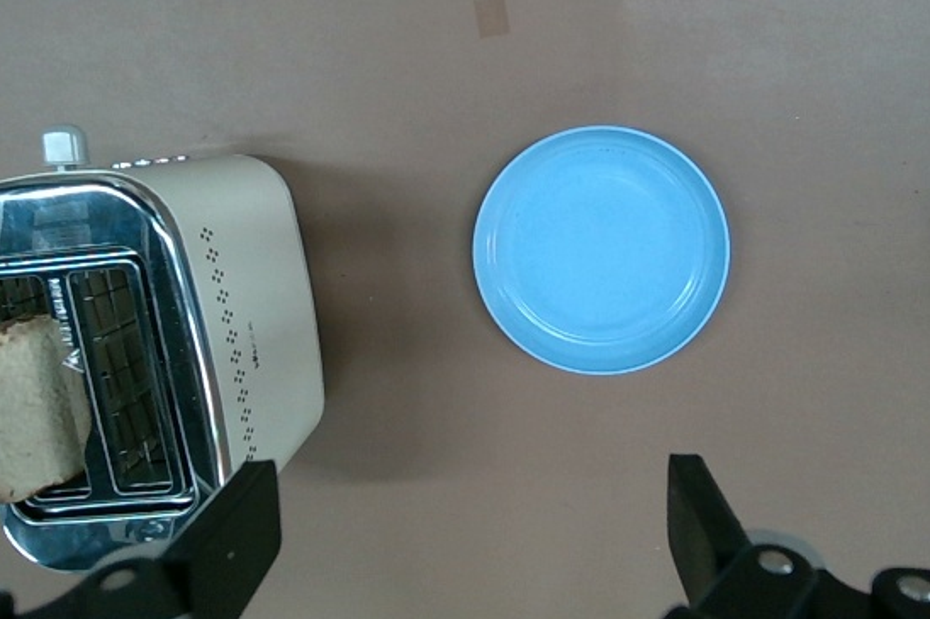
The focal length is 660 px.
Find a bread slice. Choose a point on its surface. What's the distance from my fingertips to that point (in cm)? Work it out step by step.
Where the fingertips would meet: at (478, 470), depth ~ 16.4 cm
Bread slice: at (28, 412), depth ~ 37.7 cm
Ahead = object depth - fingertip depth = 37.7 - 16.4 = 21.3 cm
Right of the fingertips ~ -27.4 cm
Down from the fingertips ~ 4.8 cm
Distance = sqrt(ahead**2 + right**2 + down**2) = sqrt(21.3**2 + (-27.4)**2 + 4.8**2) = 35.0 cm
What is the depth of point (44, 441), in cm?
38.5
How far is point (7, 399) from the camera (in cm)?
36.9
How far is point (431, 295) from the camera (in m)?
0.551
